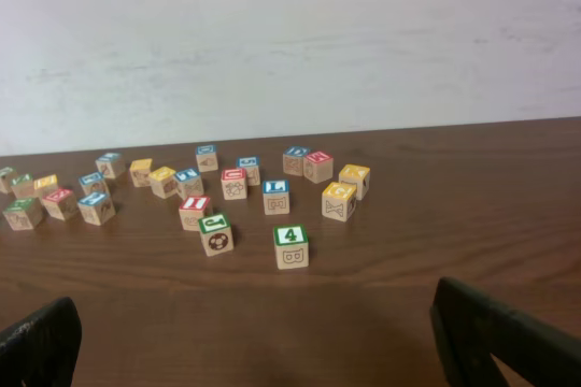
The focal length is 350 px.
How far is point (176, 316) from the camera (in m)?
0.30
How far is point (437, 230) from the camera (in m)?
0.36
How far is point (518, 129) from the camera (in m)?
0.54
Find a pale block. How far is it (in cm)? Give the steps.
Position in the image: (338, 209)
Edge pixels: (338, 183), (338, 219)
Span in the image = 219 - 183 = 36 px
Actual span ≈ 4.2 cm
Depth = focal length × actual span / span in the image = 350 × 4.2 / 36 = 40.8 cm
